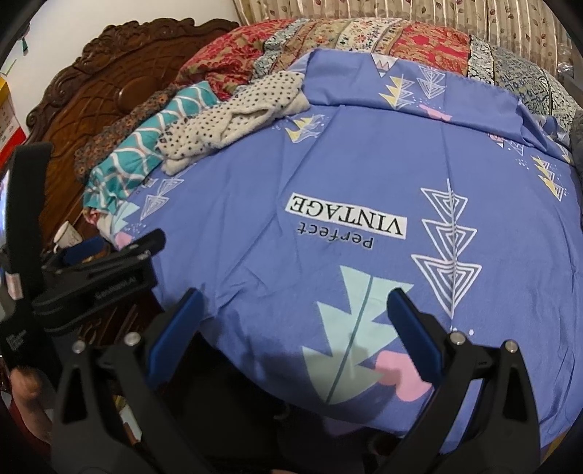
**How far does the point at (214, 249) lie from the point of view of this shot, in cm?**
Its depth is about 29.5 cm.

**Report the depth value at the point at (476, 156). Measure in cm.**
It's roughly 30.7 cm from the lens.

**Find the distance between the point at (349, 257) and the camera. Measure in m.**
The camera is 0.257 m from the point at (349, 257).

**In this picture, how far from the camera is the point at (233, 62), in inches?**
Roughly 25.0 in.

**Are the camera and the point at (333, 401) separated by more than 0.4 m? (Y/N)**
N.

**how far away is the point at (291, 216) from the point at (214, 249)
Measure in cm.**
Roughly 11.6 cm in a straight line.

